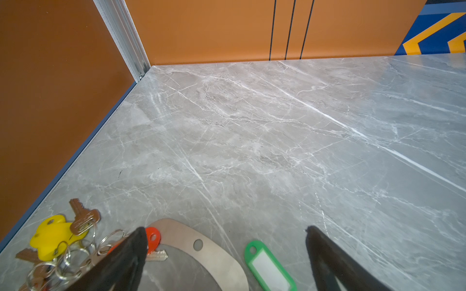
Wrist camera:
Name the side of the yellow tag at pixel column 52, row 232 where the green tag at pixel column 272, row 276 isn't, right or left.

Left

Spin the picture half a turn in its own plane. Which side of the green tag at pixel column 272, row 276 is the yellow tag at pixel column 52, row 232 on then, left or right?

Right

